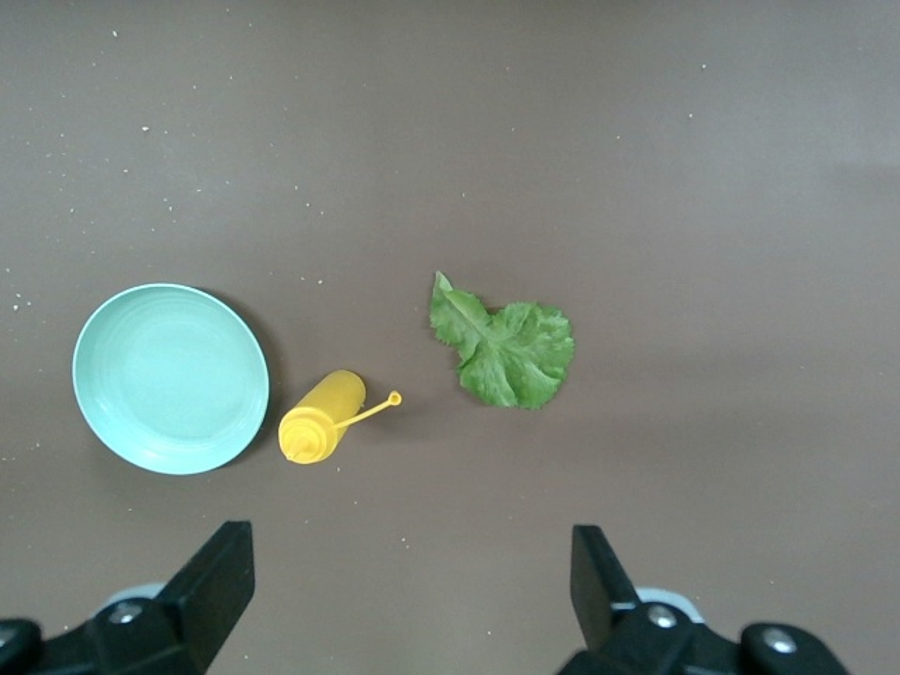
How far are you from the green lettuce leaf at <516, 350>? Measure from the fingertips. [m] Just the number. 0.402
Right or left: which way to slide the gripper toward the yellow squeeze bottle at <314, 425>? left
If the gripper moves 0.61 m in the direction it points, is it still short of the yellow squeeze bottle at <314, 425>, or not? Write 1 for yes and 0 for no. 0
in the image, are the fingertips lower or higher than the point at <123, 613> higher
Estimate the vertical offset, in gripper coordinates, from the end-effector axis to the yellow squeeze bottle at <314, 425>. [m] 0.036 down
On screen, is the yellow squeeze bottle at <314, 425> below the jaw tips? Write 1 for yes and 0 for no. 0
